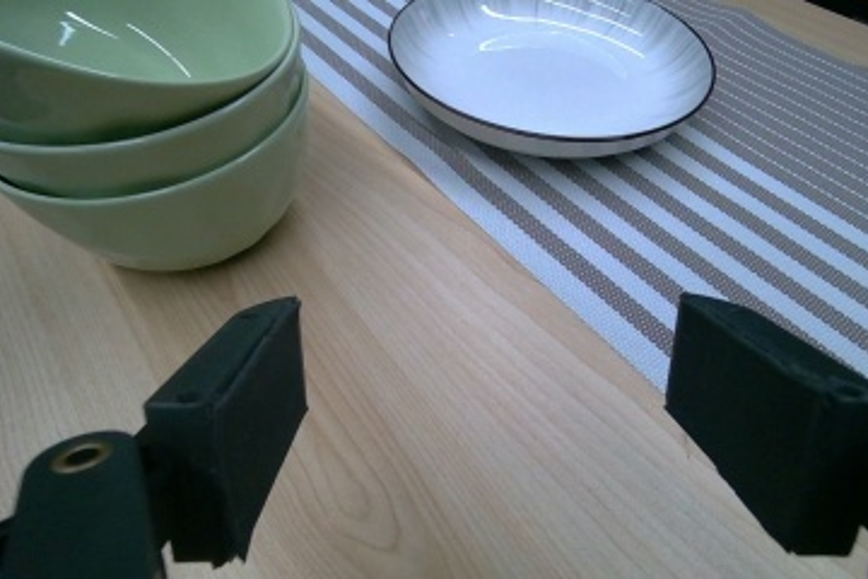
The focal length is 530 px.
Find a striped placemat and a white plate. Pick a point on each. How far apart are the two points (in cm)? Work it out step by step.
Striped placemat: pixel (777, 218), depth ≈ 26.0 cm
White plate: pixel (553, 66), depth ≈ 32.9 cm
Gap across the image ≈ 14.3 cm
Depth gap = 32.9 - 26.0 = 6.9 cm
Total distance = √(gap across the image² + depth gap²) = √(14.3² + 6.9²) = 15.9 cm
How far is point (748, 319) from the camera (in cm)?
8.5
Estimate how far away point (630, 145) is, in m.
0.250
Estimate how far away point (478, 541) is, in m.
0.166
